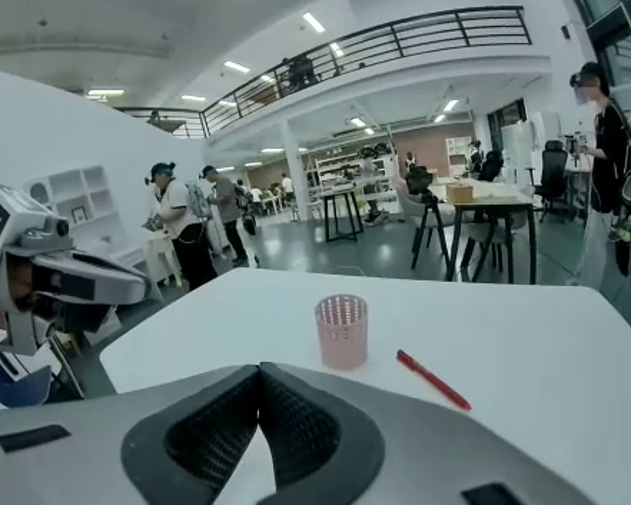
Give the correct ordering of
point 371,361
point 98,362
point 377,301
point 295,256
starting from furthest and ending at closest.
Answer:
1. point 295,256
2. point 98,362
3. point 377,301
4. point 371,361

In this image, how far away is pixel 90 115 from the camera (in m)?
1.52

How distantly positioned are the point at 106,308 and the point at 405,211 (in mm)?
2350

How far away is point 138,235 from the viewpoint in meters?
2.25

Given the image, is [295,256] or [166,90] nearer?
[295,256]

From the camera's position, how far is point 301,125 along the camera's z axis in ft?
15.62

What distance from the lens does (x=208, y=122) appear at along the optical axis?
185.33 inches

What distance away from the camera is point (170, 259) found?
2533mm

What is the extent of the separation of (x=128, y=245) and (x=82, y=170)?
112.2 centimetres

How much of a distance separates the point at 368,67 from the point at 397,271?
376.5 cm

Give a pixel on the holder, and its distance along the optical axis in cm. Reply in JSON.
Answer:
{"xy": [342, 329], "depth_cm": 32.4}

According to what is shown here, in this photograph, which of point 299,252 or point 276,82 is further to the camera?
point 276,82

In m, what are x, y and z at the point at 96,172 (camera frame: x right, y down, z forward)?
(-2.576, -1.027, 1.680)

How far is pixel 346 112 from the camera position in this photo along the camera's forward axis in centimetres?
460.3

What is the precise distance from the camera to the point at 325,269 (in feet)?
8.28

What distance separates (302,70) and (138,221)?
4.38m

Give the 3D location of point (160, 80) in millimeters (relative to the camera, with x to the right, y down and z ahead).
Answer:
(-3547, -4401, 3619)

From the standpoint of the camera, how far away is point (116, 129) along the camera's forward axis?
190.4 centimetres
